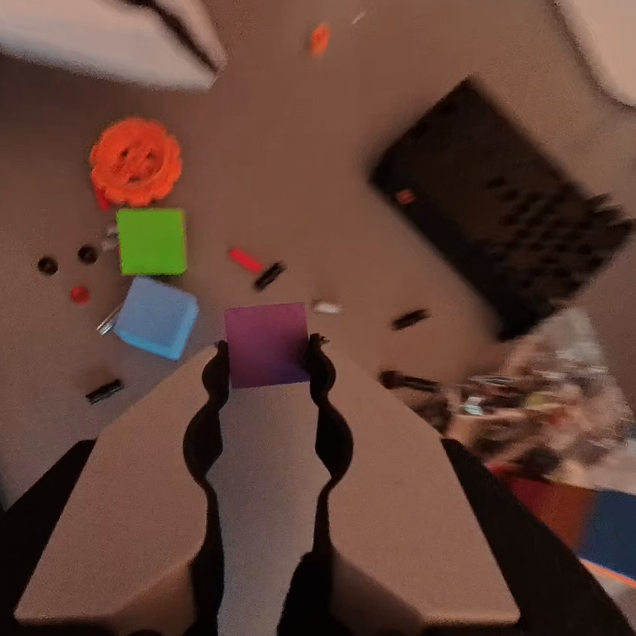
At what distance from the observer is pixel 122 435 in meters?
0.088

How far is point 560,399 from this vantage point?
8.70 inches

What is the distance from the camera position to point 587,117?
0.279 m

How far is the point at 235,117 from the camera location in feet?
0.804

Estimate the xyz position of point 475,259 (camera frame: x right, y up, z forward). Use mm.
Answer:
(68, 22, 227)

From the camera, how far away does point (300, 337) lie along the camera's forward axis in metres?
0.144

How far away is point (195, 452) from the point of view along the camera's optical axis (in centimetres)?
8.8

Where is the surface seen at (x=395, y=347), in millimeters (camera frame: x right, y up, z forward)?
(35, -17, 228)

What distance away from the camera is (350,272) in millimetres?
235

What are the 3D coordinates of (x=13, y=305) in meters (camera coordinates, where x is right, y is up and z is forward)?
(-0.138, 0.004, 0.202)

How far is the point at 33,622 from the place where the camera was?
0.172 ft

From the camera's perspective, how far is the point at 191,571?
0.204 feet
